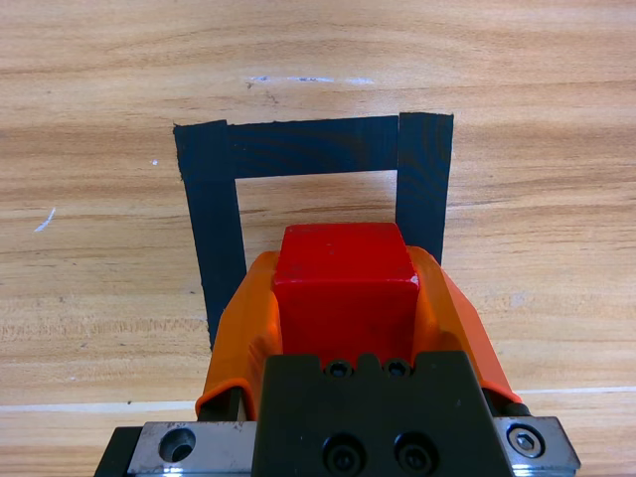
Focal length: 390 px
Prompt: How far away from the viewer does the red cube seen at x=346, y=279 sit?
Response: 10.8 cm.

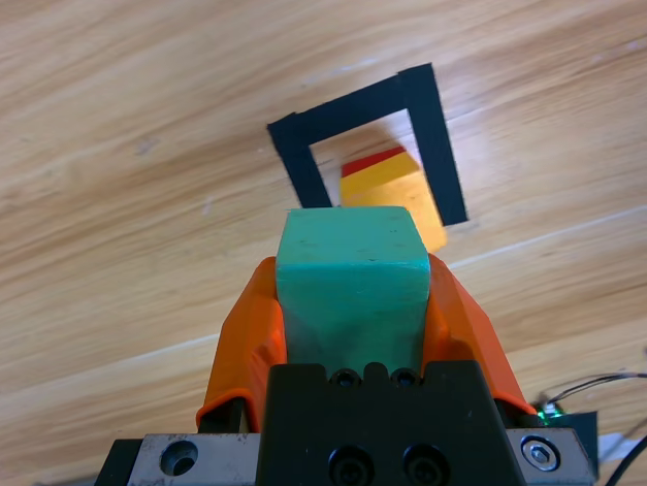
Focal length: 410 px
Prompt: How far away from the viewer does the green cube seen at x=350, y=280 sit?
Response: 10.3 cm.

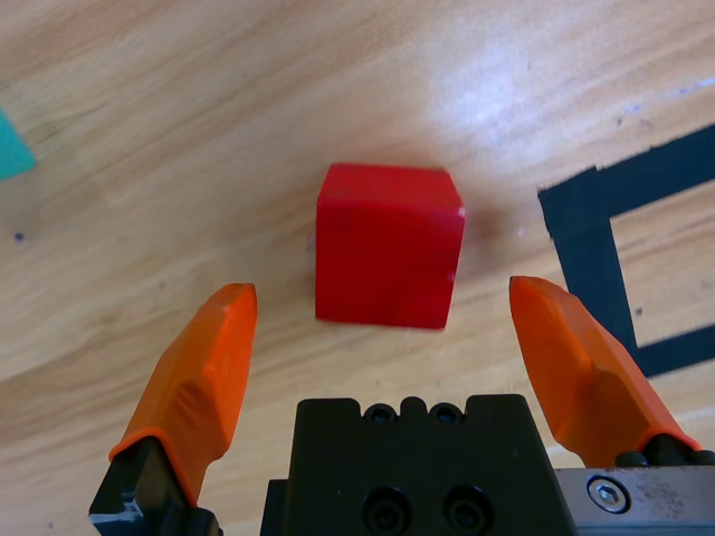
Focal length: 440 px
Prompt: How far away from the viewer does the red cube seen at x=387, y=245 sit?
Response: 12.1 cm.

